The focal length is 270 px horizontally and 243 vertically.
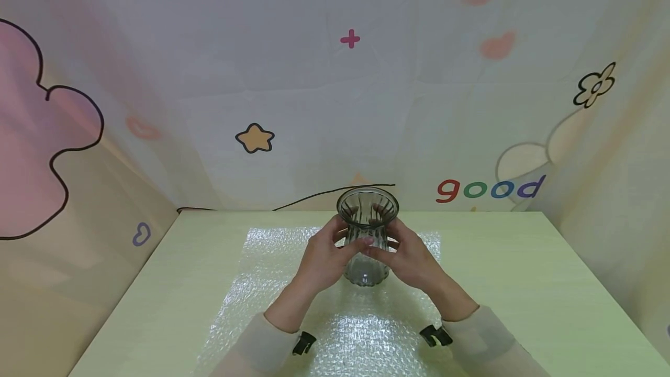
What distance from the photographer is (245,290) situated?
565mm

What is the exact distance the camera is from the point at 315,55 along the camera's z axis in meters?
0.511

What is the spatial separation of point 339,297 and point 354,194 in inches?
10.00

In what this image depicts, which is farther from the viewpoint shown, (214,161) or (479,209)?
(479,209)

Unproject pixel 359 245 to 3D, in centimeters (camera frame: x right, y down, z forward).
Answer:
(4.6, 10.1, 43.0)

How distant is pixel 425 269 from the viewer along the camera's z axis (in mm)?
388

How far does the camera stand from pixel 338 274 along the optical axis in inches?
15.92

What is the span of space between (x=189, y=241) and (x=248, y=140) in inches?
13.27

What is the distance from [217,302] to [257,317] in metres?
0.235

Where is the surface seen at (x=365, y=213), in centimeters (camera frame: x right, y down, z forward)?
(6.2, 4.7, 47.7)

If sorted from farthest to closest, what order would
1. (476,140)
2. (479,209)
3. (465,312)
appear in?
(479,209)
(476,140)
(465,312)

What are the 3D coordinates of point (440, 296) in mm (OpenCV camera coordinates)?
(152, 166, 372)

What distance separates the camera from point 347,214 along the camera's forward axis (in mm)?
443

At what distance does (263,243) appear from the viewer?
25.93 inches

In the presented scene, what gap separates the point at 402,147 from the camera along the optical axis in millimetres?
628

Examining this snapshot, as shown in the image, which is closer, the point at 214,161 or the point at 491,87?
the point at 491,87

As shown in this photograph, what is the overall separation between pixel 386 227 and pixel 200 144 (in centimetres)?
47.2

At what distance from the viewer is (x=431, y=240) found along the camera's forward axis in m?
0.631

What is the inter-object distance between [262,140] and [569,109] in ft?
2.140

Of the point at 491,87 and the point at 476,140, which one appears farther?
the point at 476,140

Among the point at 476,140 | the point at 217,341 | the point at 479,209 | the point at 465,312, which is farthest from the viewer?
the point at 479,209

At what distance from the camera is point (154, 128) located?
591 millimetres

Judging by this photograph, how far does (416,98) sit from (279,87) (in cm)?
28.6
